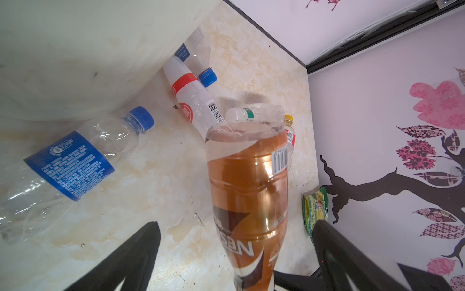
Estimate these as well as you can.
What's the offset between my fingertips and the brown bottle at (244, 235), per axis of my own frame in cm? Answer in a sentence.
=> Relative to the jaws and in their own frame, the brown bottle at (244, 235) is 0.7 cm to the right, 0.7 cm down and 0.3 cm forward.
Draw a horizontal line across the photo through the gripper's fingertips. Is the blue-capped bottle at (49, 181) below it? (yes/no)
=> No.
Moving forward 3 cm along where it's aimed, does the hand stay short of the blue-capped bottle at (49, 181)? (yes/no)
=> yes
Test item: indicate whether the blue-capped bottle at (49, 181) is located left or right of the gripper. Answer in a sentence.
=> The blue-capped bottle at (49, 181) is positioned to the gripper's left.
